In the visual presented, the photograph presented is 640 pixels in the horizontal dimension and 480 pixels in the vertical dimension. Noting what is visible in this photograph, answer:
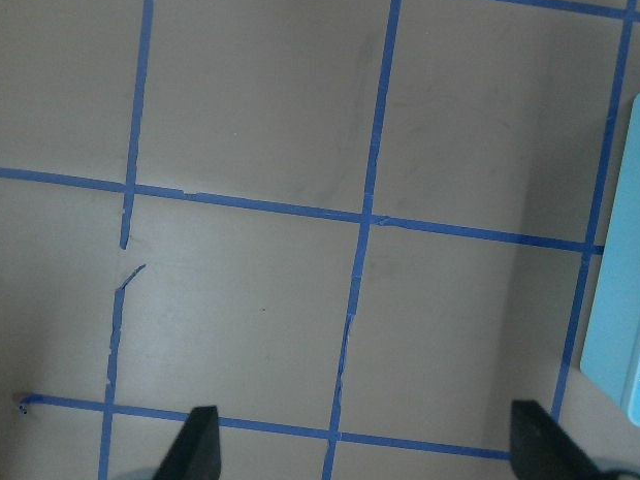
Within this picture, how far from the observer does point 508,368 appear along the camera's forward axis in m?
0.520

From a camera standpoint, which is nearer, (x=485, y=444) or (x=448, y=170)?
(x=448, y=170)

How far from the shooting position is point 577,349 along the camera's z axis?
1.698 ft

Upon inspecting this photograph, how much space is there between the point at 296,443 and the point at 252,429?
5.1 cm

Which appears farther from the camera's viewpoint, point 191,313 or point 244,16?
point 191,313

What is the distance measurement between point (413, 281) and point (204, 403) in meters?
0.262

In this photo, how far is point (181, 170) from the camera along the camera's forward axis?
0.497 metres

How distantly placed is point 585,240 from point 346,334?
10.76 inches

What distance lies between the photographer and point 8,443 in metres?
0.531

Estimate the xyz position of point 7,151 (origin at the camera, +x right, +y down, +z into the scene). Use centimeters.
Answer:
(-32.1, -9.1, 49.6)

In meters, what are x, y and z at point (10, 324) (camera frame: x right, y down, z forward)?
(-0.331, 0.091, 0.516)

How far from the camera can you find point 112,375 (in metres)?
0.522

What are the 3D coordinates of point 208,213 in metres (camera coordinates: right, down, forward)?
(-0.117, -0.028, 0.502)

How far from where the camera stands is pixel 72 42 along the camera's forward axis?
0.484 m

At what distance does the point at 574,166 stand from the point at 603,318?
159mm

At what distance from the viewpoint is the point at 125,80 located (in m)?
0.487

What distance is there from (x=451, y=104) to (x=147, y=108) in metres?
0.310

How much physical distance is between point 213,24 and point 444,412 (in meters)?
0.475

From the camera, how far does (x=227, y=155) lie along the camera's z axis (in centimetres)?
49.5

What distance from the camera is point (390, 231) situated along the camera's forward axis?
0.504 m
